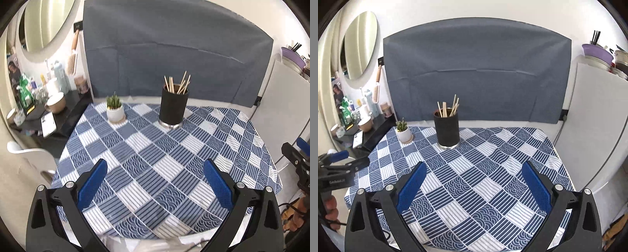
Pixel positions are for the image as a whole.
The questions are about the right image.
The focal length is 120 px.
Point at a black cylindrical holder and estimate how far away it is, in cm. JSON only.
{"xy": [447, 131], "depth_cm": 48.9}
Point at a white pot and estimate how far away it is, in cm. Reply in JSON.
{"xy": [404, 133], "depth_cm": 52.8}
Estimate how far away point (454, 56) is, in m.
0.523
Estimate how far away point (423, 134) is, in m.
0.625
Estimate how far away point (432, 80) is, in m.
0.594
